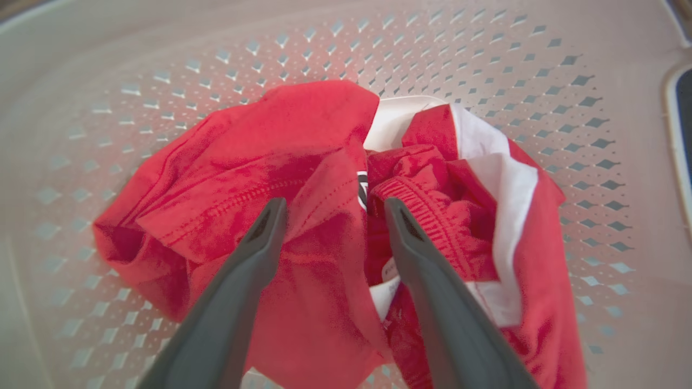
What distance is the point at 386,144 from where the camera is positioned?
0.224 metres

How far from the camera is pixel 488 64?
16.0cm

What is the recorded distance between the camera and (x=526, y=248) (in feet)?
0.332

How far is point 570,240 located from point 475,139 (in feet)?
0.313

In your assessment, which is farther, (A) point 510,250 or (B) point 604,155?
(B) point 604,155

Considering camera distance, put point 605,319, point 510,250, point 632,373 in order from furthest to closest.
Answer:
1. point 605,319
2. point 632,373
3. point 510,250

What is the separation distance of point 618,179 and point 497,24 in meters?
0.113

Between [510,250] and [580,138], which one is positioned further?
[580,138]

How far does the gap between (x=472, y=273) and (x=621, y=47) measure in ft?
0.430

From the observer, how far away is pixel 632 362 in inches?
5.18

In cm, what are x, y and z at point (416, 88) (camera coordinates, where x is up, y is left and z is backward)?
(6.9, -5.0, -18.5)

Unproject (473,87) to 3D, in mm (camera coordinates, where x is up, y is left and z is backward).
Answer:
(68, -89, -183)

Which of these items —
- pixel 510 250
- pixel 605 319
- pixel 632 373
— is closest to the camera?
pixel 510 250

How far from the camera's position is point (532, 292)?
96mm

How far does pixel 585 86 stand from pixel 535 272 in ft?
0.382

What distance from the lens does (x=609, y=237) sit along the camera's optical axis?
6.15 inches

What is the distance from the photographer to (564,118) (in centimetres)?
16.1

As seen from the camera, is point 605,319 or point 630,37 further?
point 605,319

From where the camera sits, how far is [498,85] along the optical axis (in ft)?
0.572

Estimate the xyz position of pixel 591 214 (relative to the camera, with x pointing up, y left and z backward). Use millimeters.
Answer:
(-19, -157, -163)

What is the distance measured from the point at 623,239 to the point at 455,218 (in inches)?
4.64

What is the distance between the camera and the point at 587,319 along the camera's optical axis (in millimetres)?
160

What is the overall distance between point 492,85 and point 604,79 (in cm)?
5.8
